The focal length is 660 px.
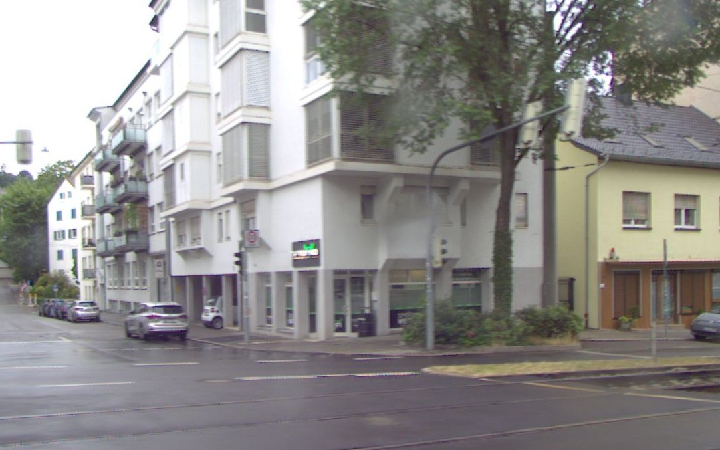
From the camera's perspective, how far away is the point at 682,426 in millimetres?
7660

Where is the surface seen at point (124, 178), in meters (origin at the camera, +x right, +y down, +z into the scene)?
(-15.22, -2.95, 41.52)

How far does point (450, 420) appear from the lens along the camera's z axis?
24.7 ft

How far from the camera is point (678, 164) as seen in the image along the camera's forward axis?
32608mm

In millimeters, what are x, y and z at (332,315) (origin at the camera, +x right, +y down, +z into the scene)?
(-1018, 3220, 24132)

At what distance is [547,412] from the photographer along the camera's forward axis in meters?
8.31

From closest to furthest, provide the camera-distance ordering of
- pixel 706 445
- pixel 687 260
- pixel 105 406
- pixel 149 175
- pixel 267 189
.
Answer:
1. pixel 706 445
2. pixel 105 406
3. pixel 267 189
4. pixel 687 260
5. pixel 149 175

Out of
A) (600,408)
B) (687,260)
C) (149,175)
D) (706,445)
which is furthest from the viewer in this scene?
(149,175)

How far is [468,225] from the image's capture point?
25771 mm

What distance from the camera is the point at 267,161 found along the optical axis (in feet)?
84.9

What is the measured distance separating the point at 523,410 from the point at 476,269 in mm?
18214

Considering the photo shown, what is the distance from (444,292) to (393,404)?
16601 mm

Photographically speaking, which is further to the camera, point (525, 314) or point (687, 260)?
point (687, 260)

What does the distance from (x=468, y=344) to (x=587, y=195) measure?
12.8m

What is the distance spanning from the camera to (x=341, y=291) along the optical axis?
79.5 feet

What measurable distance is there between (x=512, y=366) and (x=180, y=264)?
2609 centimetres

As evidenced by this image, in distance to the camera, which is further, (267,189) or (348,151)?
(267,189)

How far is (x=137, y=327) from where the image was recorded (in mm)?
24681

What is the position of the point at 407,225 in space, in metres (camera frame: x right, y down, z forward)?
(1.60, 0.06, 23.61)

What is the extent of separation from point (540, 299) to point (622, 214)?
9.57 m

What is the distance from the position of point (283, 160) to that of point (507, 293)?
9.22 meters

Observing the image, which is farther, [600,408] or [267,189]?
[267,189]

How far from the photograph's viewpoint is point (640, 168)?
102ft
